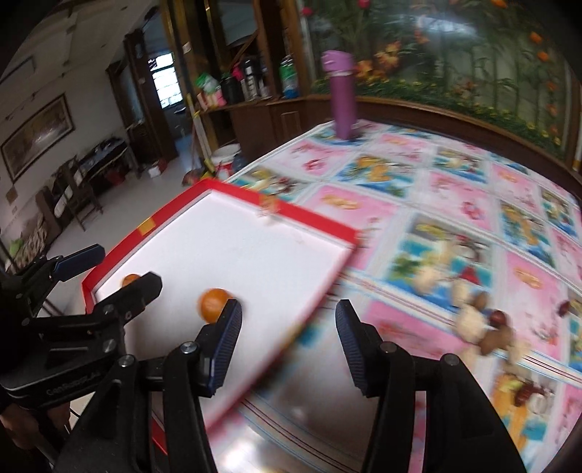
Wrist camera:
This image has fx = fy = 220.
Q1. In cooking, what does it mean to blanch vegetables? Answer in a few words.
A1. Boil briefly, then cool quickly

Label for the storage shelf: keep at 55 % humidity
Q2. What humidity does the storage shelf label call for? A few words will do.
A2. 55 % humidity

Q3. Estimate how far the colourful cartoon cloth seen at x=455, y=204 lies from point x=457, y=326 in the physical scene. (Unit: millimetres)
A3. 209 mm

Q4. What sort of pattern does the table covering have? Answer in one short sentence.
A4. It has a colourful patchwork of pink, blue and yellow printed panels.

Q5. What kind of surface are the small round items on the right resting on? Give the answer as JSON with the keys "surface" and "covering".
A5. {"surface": "table", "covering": "colourful printed cloth"}

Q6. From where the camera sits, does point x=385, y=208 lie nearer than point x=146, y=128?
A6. yep

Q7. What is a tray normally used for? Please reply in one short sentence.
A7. A tray is normally used for holding or carrying things.

